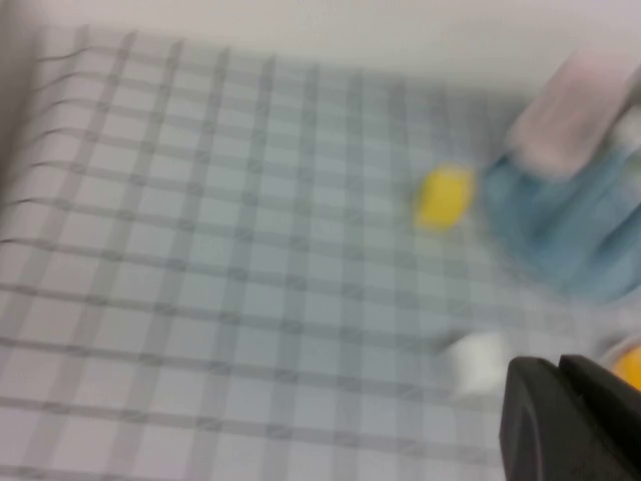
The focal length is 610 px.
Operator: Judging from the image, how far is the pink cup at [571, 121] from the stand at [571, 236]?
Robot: 0.137 metres
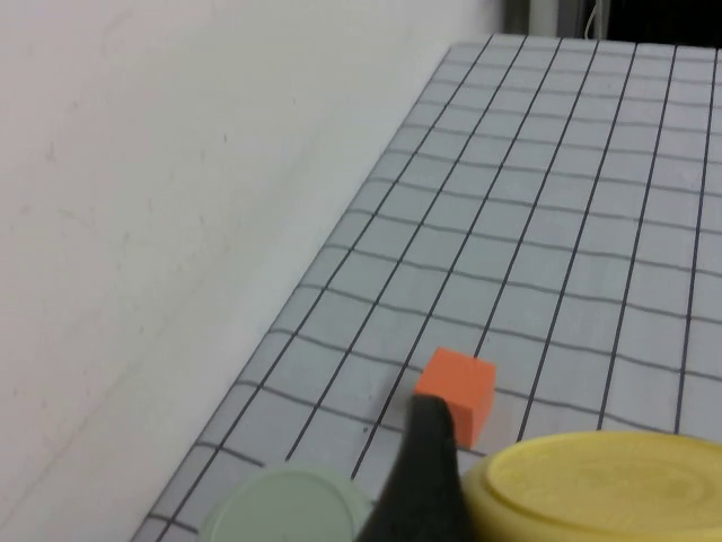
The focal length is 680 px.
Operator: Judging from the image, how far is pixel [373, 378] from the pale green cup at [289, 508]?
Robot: 0.246 metres
